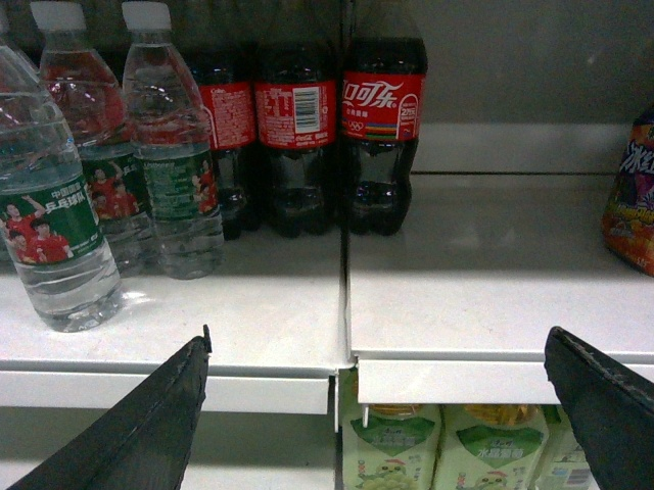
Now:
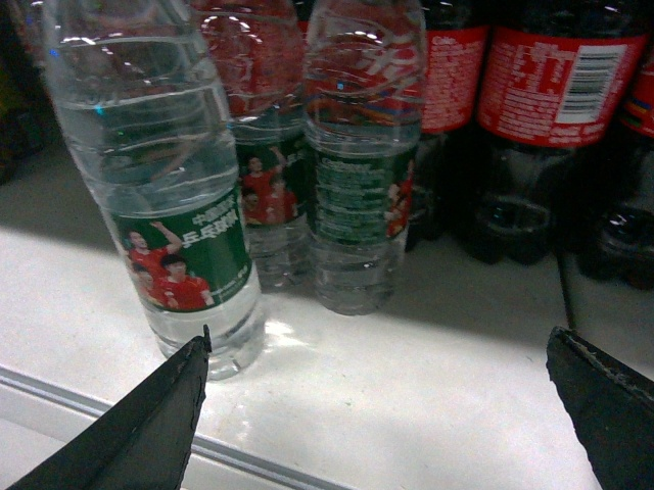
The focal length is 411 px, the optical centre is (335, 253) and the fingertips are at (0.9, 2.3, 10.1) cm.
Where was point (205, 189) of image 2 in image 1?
[57, 174]
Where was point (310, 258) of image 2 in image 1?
[155, 246]
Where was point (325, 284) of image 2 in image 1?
[165, 254]
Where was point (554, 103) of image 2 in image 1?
[291, 121]
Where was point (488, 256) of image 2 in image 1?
[290, 231]
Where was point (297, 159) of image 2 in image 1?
[131, 170]
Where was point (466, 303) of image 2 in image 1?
[274, 261]
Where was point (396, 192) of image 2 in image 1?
[198, 181]
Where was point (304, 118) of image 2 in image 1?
[130, 143]
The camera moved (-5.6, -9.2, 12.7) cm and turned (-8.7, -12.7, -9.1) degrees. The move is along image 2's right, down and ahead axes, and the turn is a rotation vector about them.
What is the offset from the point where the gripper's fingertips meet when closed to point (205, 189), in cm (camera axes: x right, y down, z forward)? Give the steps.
In image 1: (57, 174)
Lens distortion: small
Without the rotation = (57, 174) rotated by (8.7, 12.7, 9.1) degrees = (184, 86)
Shift in y = 86 − 189 = -103 px
Pixels from centre = 86 − 253 = -167 px
Depth = (focal length × move down − pixels from centre × move ahead) / shift = (411 × (-9.2) − (-167) × 12.7) / (-103) = (-3781.2 − (-2120.9)) / (-103) = -1660.3 / (-103) = 16.1 cm
Right of the camera = (x − centre x) × depth / focal length = (205 − 335) × 16.1 / 411 = -5.1 cm
Down from the camera = (y − centre y) × depth / focal length = (189 − 253) × 16.1 / 411 = -2.5 cm
From the fingertips = (right, down, depth) − fingertips = (-5.1, -2.5, 16.1) − (0.9, 2.3, 10.1) = (-6.0, -4.8, 6.0) cm
Would the fingertips close on that exact spot? no
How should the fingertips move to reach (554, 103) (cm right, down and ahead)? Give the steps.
In image 1: (291, 121)
Lens distortion: small
Without the rotation = (291, 121) rotated by (8.7, 12.7, 9.1) degrees = (411, 49)
Shift in x = 411 − 554 = -143 px
Pixels from centre = 411 − 335 = 76 px
Depth = (focal length × move right − pixels from centre × move ahead) / shift = (411 × (-5.6) − 76 × 12.7) / (-143) = (-2301.6 − 965.2) / (-143) = -3266.8 / (-143) = 22.8 cm
Right of the camera = (x − centre x) × depth / focal length = (554 − 335) × 22.8 / 411 = 12.1 cm
Down from the camera = (y − centre y) × depth / focal length = (103 − 253) × 22.8 / 411 = -8.3 cm
From the fingertips = (right, down, depth) − fingertips = (12.1, -8.3, 22.8) − (0.9, 2.3, 10.1) = (11.2, -10.6, 12.7) cm
Would the fingertips close on that exact spot? no
